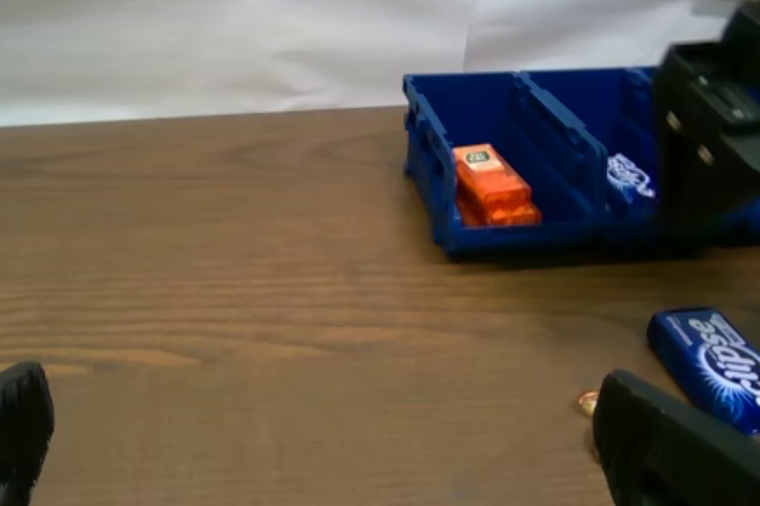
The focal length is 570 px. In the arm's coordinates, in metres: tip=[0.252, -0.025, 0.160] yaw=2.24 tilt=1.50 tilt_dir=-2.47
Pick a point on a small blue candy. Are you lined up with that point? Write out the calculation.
Small blue candy: pixel (632, 176)
Spot straight below the gripper: below the image
Error right in the image ~ 0.226 m
Error up in the image ~ 0.333 m
Image right, in the arm's axes = (cos(yaw), sin(yaw)) = (cos(2.24), sin(2.24)) = (-0.620, 0.784)
Image up, in the arm's axes = (-sin(yaw), cos(yaw)) = (-0.784, -0.620)
Move = error right * image right + error up * image up = 0.226 * (-0.620, 0.784) + 0.333 * (-0.784, -0.620) = (-0.401, -0.029) m
Target = tip + move = (0.252, -0.025) + (-0.401, -0.029) = (-0.149, -0.054) m
Length of the move = sqrt((-0.401)**2 + (-0.029)**2) = 0.402 m
Lined up (within 0.02 m)? 0.402 >= 0.02, so no
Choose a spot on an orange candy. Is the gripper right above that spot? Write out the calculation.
Orange candy: pixel (494, 185)
Spot straight below the gripper: below the image
Error right in the image ~ 0.108 m
Error up in the image ~ 0.287 m
Image right, in the arm's axes = (cos(yaw), sin(yaw)) = (cos(2.24), sin(2.24)) = (-0.620, 0.784)
Image up, in the arm's axes = (-sin(yaw), cos(yaw)) = (-0.784, -0.620)
Move = error right * image right + error up * image up = 0.108 * (-0.620, 0.784) + 0.287 * (-0.784, -0.620) = (-0.292, -0.093) m
Target = tip + move = (0.252, -0.025) + (-0.292, -0.093) = (-0.040, -0.118) m
Length of the move = sqrt((-0.292)**2 + (-0.093)**2) = 0.306 m
Lined up (within 0.02 m)? 0.306 >= 0.02, so no
